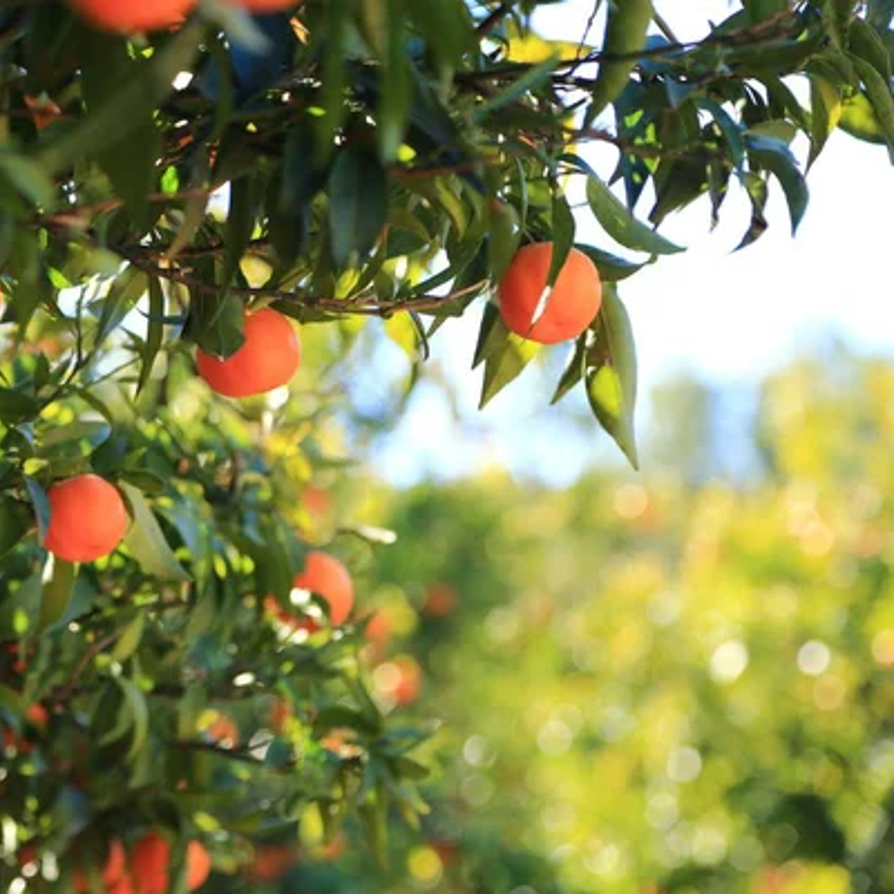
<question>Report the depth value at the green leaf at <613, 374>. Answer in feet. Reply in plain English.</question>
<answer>Roughly 4.6 feet.</answer>
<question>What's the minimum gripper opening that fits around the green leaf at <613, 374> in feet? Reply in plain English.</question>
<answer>I'd put it at 0.1 feet.</answer>
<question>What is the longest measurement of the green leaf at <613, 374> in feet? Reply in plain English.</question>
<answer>Around 0.4 feet long.</answer>
